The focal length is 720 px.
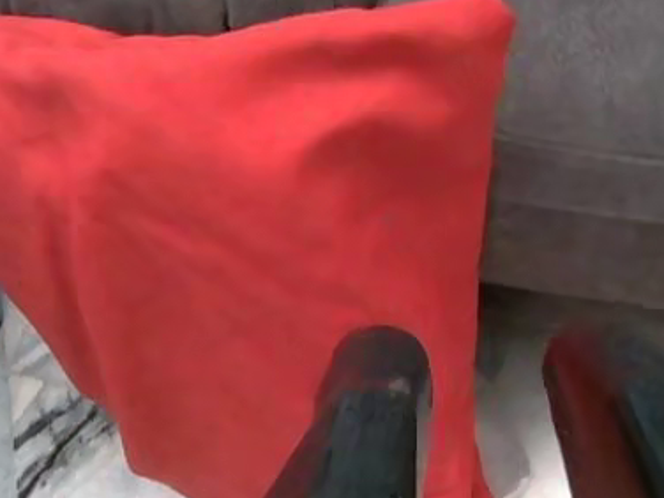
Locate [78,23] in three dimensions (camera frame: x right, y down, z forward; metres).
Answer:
(-0.128, -0.113, 0.379)

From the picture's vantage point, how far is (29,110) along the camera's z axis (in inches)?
13.61

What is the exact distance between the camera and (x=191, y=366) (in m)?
0.420

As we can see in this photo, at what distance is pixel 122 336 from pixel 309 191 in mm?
172

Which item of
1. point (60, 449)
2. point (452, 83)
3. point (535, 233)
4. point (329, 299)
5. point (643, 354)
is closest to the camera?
point (643, 354)

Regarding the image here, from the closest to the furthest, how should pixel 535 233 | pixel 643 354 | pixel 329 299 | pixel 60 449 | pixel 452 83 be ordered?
pixel 643 354
pixel 452 83
pixel 329 299
pixel 535 233
pixel 60 449

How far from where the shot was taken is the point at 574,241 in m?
0.419

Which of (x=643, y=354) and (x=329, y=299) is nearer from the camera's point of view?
(x=643, y=354)

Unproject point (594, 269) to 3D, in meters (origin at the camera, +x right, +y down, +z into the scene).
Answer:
(0.165, 0.013, 0.438)

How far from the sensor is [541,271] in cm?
46.1

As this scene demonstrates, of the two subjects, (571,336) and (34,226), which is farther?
(34,226)

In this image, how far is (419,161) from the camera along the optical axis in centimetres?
31.4

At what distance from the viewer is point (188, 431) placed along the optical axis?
49.5cm

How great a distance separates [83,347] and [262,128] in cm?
24.5

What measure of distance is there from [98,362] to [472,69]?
0.312 metres

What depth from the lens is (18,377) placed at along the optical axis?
995 millimetres

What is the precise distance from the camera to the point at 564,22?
36.4 centimetres

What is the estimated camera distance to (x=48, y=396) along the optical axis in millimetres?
955

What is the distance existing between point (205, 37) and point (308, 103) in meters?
0.054

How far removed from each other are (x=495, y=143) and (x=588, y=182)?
55 mm

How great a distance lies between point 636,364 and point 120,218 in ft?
0.989

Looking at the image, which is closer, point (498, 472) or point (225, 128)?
point (225, 128)

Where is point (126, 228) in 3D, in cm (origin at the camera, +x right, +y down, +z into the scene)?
(-9.8, -0.9, 34.9)
